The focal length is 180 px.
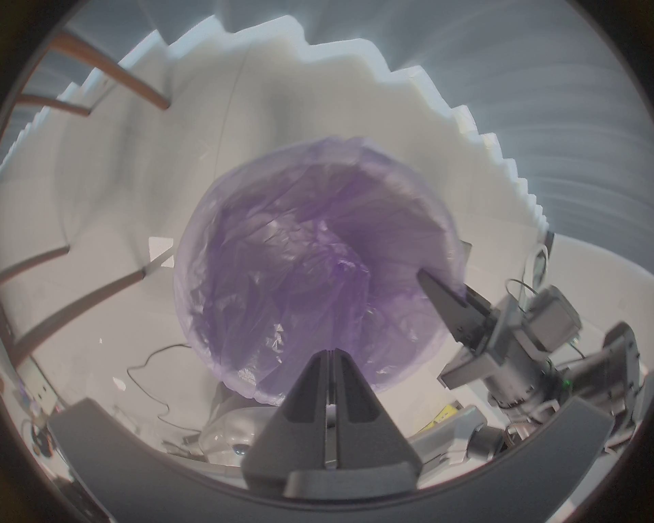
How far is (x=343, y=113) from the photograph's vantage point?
13.78 inches

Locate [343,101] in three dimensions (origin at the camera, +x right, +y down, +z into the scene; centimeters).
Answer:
(3.9, -39.3, 33.9)

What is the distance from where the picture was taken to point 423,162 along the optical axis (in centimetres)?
44.1

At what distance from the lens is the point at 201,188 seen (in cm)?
32.3

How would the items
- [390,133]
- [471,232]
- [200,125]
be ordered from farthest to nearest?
[471,232], [390,133], [200,125]

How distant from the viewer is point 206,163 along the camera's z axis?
308 mm

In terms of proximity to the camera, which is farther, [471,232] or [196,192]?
[471,232]

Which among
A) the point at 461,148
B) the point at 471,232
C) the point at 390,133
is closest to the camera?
the point at 390,133

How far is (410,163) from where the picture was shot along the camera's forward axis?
17.03 inches

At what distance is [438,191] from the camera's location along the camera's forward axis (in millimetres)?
484

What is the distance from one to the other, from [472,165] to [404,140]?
0.340 metres

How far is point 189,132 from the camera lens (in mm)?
272

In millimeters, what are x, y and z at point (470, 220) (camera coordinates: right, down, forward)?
(553, -162, 559)

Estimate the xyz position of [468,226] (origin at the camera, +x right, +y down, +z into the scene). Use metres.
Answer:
(0.544, -0.136, 0.564)

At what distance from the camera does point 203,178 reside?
0.317m

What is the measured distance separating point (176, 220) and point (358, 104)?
521 mm

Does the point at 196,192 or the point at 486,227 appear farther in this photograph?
the point at 486,227

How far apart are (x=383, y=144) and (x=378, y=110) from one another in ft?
0.326

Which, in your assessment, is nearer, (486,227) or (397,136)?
(397,136)

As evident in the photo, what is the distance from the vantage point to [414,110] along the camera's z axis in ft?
1.260

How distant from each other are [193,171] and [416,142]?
0.582 m

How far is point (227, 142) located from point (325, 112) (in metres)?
0.236

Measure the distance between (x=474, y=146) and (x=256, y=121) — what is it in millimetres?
745
